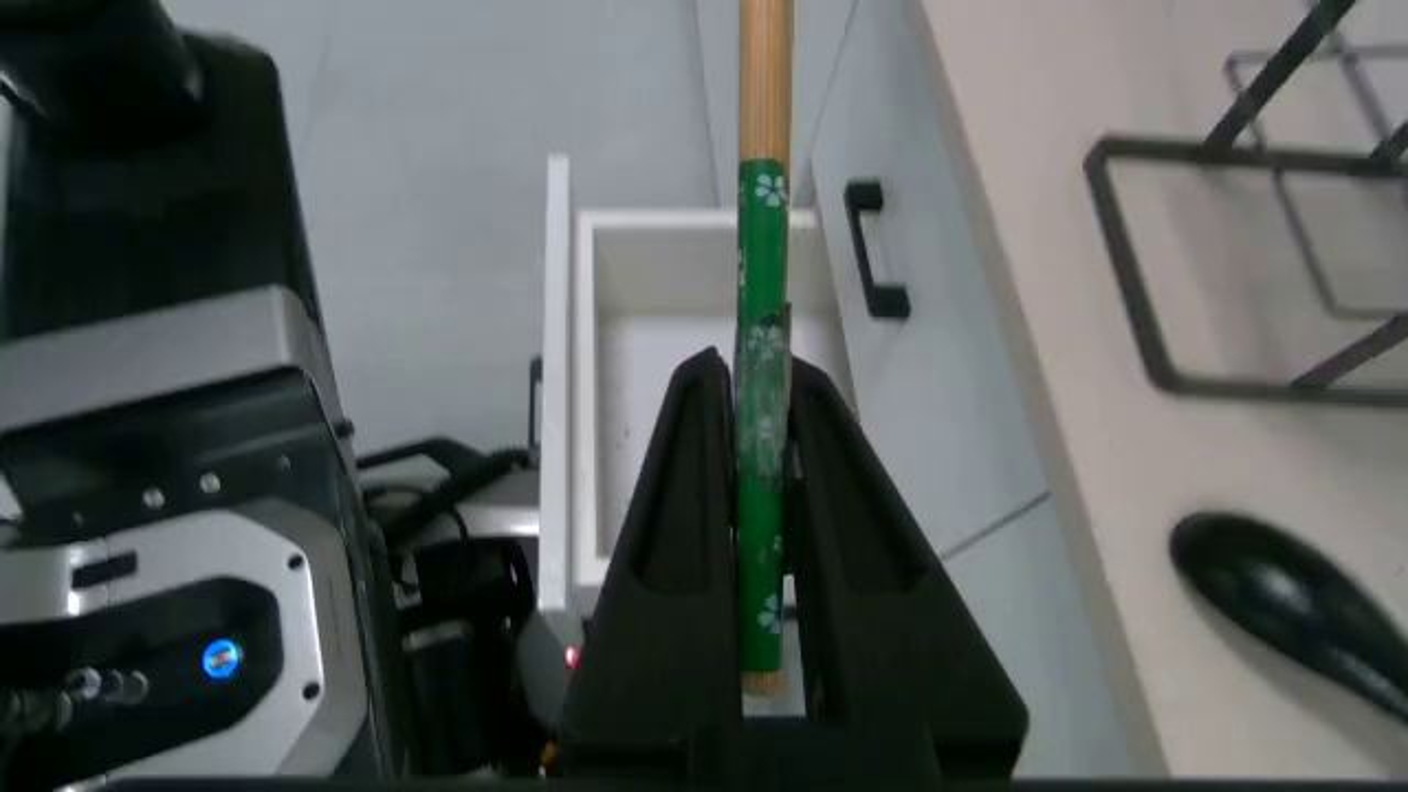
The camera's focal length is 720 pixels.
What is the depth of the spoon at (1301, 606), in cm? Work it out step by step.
Physical size ≈ 3.0 cm
Edges: (1275, 650), (1329, 562)
Apparent size = sqrt((1329 - 1275)^2 + (650 - 562)^2) = 103 px
Depth = focal length * physical size / apparent size = 720 * 3.0 / 103 = 21.0 cm
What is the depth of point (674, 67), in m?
1.329
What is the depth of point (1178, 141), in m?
0.293
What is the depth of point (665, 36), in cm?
136.5
